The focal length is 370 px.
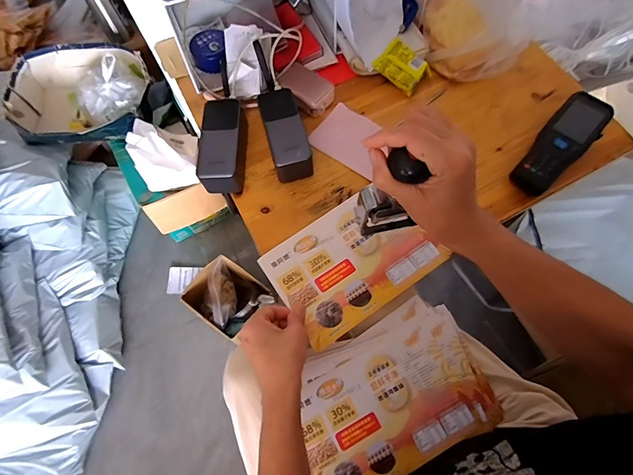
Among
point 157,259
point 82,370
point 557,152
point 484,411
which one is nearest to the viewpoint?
point 484,411

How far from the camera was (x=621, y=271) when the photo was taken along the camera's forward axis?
70.9 centimetres

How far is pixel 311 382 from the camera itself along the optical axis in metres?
0.45

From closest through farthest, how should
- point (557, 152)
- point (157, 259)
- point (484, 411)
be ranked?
point (484, 411) → point (557, 152) → point (157, 259)

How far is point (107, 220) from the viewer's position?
99.5 cm

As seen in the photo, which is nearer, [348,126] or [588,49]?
[348,126]

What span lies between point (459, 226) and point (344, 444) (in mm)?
293

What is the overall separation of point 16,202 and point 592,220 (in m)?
1.25

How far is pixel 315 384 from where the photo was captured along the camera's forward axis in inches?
17.63

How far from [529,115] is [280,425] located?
1.775 ft

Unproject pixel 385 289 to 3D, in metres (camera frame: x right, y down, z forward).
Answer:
(0.088, 0.065, 0.459)

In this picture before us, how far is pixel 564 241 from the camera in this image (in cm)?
74.8

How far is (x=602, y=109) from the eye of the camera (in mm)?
510

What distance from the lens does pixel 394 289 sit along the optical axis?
459 mm

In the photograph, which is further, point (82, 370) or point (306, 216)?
point (82, 370)

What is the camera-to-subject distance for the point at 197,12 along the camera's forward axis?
2.089 ft

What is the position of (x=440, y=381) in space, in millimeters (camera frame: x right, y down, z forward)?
(153, 176, 444)

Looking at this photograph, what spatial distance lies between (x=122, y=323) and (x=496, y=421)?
896 millimetres

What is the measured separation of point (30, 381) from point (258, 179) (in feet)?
2.28

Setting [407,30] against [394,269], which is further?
[407,30]

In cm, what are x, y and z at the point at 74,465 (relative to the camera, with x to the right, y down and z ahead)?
(-53.7, 50.8, 82.1)

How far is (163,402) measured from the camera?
2.960 ft

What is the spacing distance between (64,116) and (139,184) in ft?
1.30
